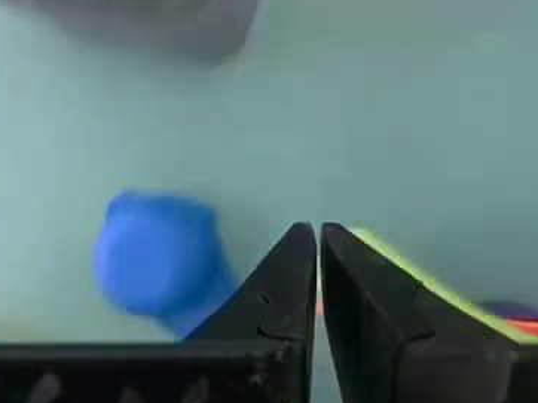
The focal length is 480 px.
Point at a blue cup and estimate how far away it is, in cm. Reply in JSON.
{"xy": [161, 266], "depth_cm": 20.7}
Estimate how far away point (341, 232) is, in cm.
9.8
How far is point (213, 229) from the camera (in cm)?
23.7
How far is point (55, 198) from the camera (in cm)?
25.4
